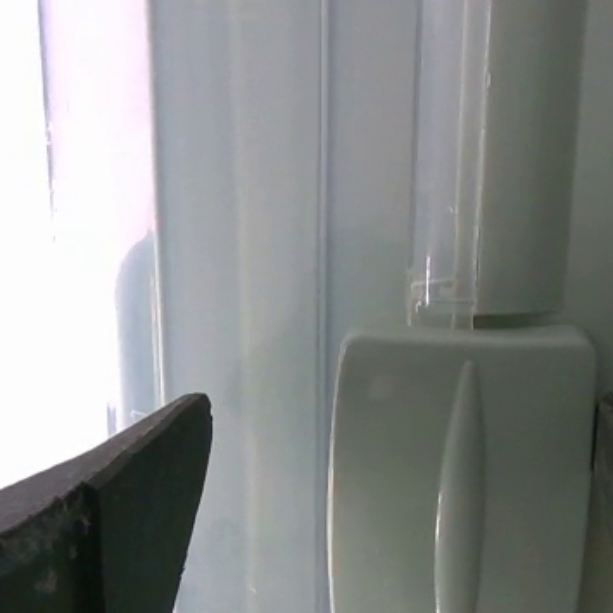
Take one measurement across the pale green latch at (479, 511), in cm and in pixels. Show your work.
Actual size ~ 5.5 cm
Opposite edges: (330, 503), (585, 518)
Apparent size = sqrt((585 - 330)**2 + (518 - 503)**2) = 255 px
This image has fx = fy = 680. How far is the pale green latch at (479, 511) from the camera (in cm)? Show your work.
Distance from the camera = focal length * actual size / apparent size = 680 * 5.5 / 255 = 14.7 cm
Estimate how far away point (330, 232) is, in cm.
16.2
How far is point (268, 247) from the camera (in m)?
0.164
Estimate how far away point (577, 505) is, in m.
0.146
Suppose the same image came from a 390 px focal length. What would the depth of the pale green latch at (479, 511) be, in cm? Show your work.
Distance from the camera = focal length * actual size / apparent size = 390 * 5.5 / 255 = 8.4 cm
